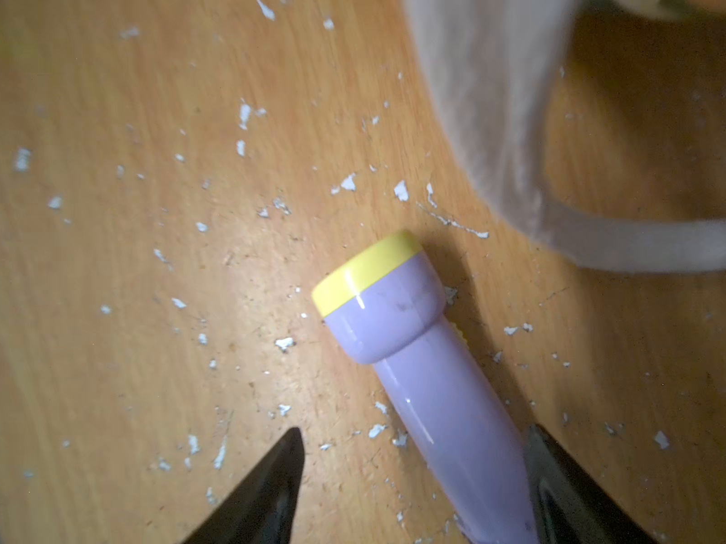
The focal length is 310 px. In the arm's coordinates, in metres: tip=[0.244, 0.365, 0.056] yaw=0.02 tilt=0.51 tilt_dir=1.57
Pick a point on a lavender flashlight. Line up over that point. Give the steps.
Lavender flashlight: pixel (418, 368)
Where the gripper would land: (415, 427)
Error right in the picture ≈ 0.000 m
Error up in the picture ≈ 0.020 m
Picture right, in the arm's axes = (cos(yaw), sin(yaw)) = (cos(0.02), sin(0.02)) = (1.000, 0.020)
Picture up, in the arm's axes = (-sin(yaw), cos(yaw)) = (-0.020, 1.000)
Move = error right · picture right + error up · picture up = 0.000 · (1.000, 0.020) + 0.020 · (-0.020, 1.000) = (0.000, 0.020) m
New position = tip + move = (0.244, 0.365) + (0.000, 0.020) = (0.244, 0.385) m
Length of the move = √(0.000² + 0.020²) = 0.02000 m
Lined up before the move (within 0.02 m)? 0.02000 ≥ 0.02, so no
